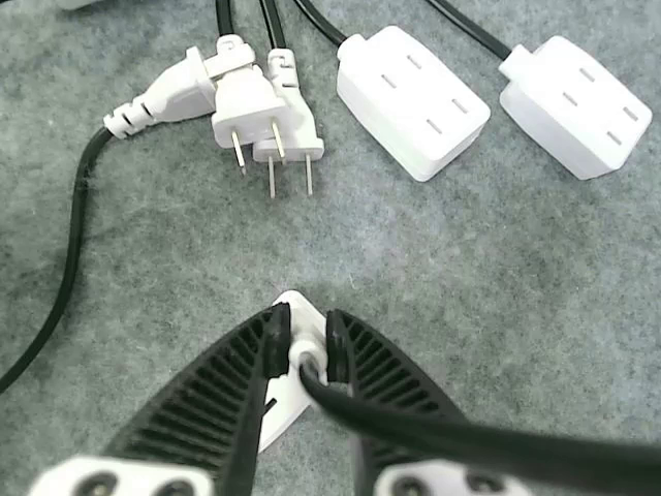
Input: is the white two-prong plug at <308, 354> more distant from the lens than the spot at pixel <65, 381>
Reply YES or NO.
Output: NO.
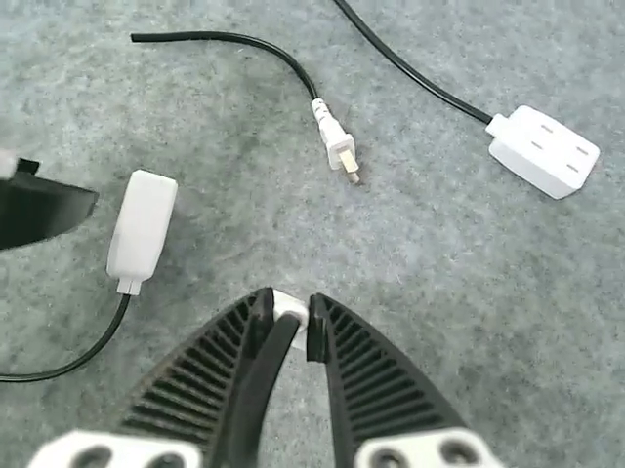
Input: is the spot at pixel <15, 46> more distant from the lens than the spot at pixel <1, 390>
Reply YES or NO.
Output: YES.
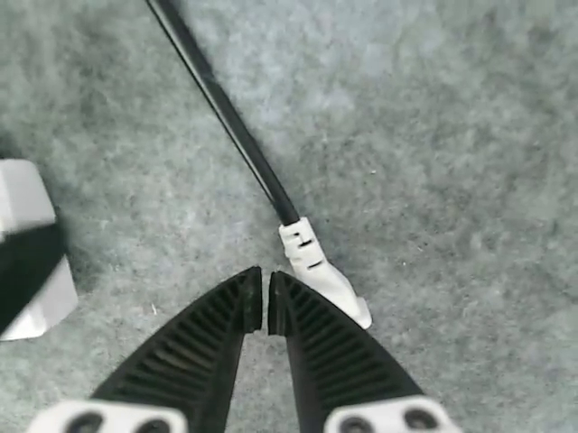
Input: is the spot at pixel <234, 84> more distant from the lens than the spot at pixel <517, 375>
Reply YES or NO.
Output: NO.
